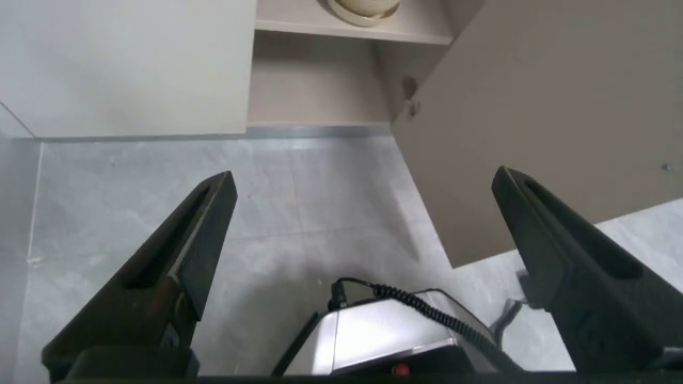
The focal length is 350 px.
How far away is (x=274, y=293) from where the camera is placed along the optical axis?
2.576ft

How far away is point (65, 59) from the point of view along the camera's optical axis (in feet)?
1.61

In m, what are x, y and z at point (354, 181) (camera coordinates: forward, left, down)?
(0.931, -0.041, -0.046)

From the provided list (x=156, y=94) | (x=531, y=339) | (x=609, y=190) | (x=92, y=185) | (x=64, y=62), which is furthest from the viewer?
(x=531, y=339)

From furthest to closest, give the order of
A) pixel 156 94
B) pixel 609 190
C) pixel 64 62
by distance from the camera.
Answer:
pixel 156 94, pixel 64 62, pixel 609 190

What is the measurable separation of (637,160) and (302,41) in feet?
2.39

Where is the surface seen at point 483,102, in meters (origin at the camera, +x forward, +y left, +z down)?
(0.593, -0.251, -0.168)

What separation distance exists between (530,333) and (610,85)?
2.456ft

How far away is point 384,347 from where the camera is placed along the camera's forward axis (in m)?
0.59

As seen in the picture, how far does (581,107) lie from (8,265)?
3.129 ft

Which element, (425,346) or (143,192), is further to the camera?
(143,192)

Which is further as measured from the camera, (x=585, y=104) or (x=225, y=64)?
(x=225, y=64)

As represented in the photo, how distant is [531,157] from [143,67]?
0.62 meters

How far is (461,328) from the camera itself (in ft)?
2.08

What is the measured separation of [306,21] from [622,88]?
1.417ft

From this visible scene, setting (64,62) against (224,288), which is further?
(224,288)

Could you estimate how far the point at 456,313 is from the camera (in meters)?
0.64

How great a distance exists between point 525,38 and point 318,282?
0.63 m

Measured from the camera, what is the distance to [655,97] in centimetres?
37.9

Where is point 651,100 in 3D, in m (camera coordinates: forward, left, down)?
(0.382, -0.355, -0.113)

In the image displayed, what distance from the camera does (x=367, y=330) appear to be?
591 millimetres

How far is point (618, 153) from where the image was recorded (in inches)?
16.44

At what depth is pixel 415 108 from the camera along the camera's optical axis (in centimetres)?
77.0
